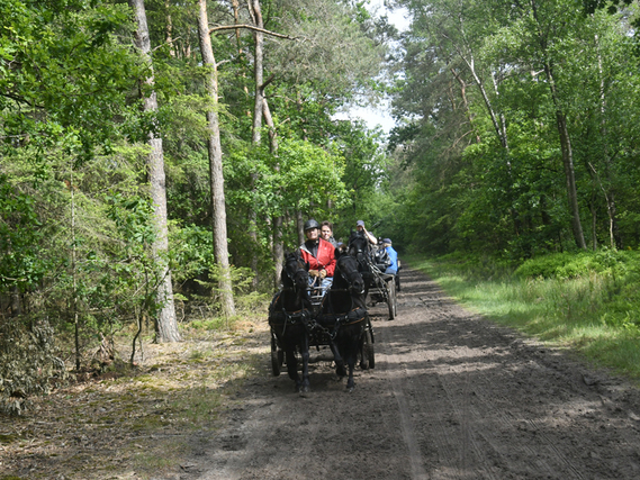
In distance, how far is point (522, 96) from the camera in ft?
70.0

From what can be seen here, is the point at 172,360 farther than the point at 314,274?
Yes

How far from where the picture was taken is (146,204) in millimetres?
8942

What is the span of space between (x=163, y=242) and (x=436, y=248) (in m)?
40.2

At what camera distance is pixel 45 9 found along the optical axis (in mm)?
7383

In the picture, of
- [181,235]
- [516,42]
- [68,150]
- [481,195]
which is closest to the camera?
[68,150]

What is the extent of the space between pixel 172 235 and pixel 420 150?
31265 millimetres

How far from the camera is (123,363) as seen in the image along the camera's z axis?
9972 millimetres

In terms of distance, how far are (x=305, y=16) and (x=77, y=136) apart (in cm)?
1593

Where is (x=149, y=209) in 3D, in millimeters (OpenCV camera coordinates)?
(-2833, -503, 8957)

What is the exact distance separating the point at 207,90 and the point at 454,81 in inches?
955

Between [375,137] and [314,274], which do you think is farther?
[375,137]

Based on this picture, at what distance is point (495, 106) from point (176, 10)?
14.8m

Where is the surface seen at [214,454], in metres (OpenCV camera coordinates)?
(-1.04, 2.12, 5.31)

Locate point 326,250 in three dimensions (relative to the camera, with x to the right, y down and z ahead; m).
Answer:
(0.11, 0.16, 8.63)

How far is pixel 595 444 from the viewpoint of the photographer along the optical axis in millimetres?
4657

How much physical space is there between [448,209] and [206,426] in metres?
34.6

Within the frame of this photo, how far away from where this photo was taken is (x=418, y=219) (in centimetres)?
5054

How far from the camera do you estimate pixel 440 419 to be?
225 inches

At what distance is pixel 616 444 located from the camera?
462 centimetres

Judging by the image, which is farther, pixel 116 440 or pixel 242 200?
pixel 242 200

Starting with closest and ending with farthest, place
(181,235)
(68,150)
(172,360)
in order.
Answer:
1. (68,150)
2. (172,360)
3. (181,235)

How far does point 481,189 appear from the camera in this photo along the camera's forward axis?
2664cm
